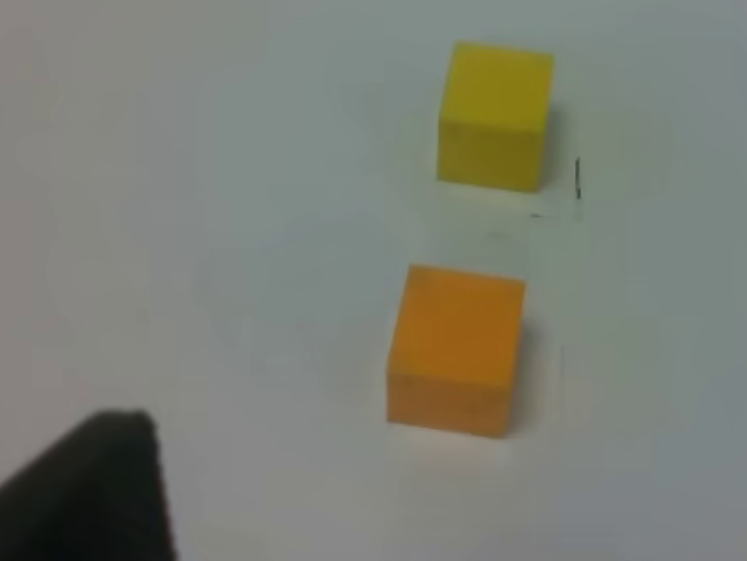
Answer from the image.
The axial distance from the jaws to the orange block seen at (457, 329) is 22.0 cm.
The cube seen at (494, 114) is located 30.8 cm from the end effector's fingertips.
Relative to my fingers, the orange block seen at (457, 329) is on my left.
